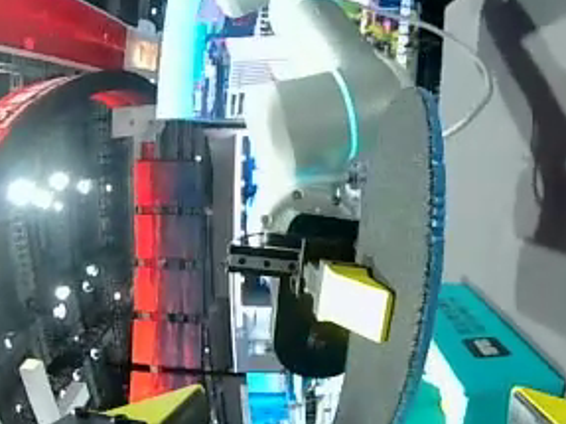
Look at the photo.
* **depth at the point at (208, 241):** 7.10 m
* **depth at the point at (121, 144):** 6.95 m
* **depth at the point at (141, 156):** 7.01 m
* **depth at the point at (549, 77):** 0.46 m
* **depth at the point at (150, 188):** 7.03 m
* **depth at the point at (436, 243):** 0.12 m
